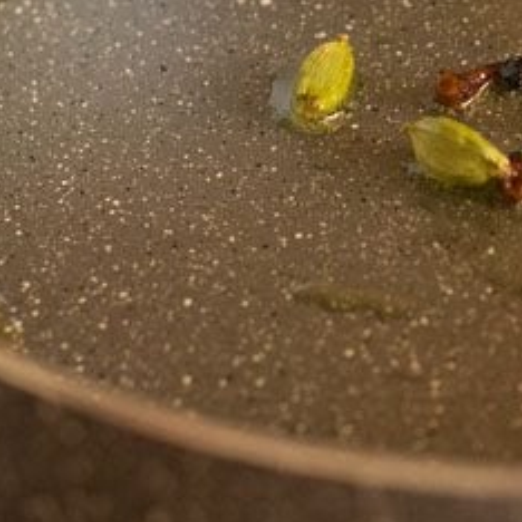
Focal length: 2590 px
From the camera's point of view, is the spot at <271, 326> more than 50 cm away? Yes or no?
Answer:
No
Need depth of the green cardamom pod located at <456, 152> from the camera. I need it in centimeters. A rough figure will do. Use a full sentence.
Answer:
The distance between the lens and the green cardamom pod located at <456, 152> is 35 cm.
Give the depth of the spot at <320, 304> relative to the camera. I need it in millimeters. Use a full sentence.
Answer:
Relative to the camera, the spot at <320, 304> sits at a depth of 338 mm.
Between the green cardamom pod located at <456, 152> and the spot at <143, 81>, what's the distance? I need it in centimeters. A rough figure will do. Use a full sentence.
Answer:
The actual distance between the green cardamom pod located at <456, 152> and the spot at <143, 81> is close to 5 cm.
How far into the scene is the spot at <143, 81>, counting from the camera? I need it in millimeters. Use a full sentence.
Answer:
The spot at <143, 81> has a depth from the camera of 369 mm.
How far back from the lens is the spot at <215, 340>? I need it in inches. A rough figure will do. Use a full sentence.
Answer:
The estimated depth of the spot at <215, 340> from the camera is 13 in.
